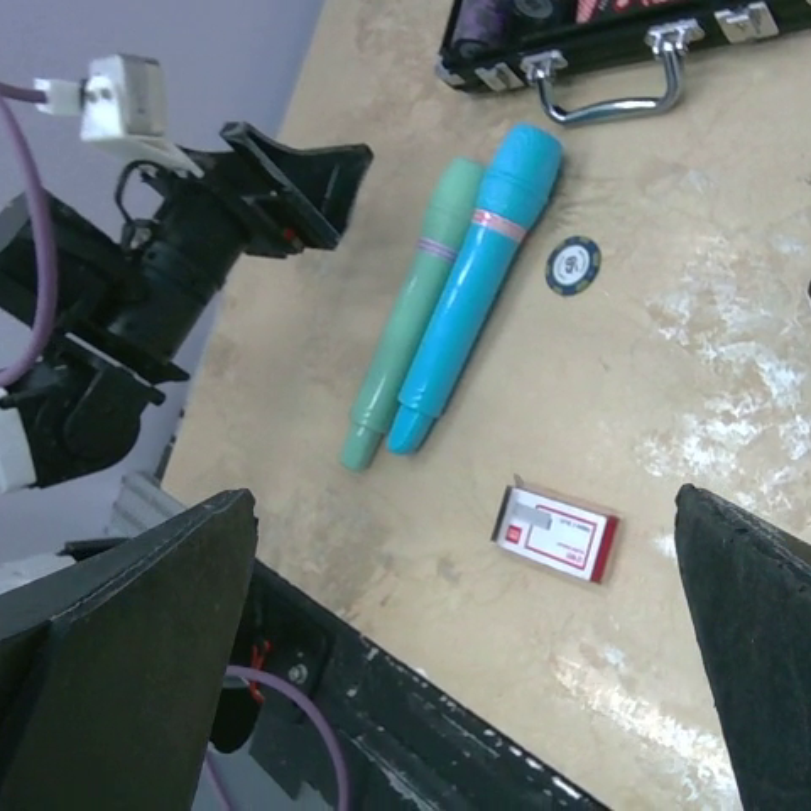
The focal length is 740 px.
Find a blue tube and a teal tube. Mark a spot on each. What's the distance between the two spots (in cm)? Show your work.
Blue tube: pixel (519, 176), depth ≈ 46.8 cm
Teal tube: pixel (455, 195), depth ≈ 50.0 cm
Gap across the image ≈ 4.2 cm
Depth gap = 50.0 - 46.8 = 3.2 cm
Distance = √(gap across the image² + depth gap²) = √(4.2² + 3.2²) = 5.3 cm
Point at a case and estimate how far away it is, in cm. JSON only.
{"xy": [519, 43], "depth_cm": 49.5}
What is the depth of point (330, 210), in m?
0.49
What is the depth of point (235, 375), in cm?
70.7
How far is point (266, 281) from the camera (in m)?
0.71
